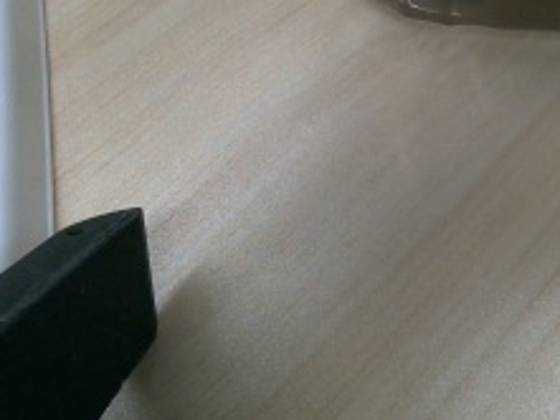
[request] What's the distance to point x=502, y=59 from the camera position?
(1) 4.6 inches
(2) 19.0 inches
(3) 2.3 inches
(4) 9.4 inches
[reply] (1)
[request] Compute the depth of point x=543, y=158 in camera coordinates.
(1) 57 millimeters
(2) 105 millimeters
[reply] (2)
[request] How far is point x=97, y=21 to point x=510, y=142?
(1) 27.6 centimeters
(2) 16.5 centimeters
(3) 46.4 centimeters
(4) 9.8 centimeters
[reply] (4)
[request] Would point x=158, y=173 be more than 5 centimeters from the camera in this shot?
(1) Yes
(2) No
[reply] (1)
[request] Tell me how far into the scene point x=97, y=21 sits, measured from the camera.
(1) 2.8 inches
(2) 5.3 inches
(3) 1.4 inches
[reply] (2)
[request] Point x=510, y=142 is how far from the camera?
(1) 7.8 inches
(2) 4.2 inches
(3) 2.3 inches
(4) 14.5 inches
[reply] (2)
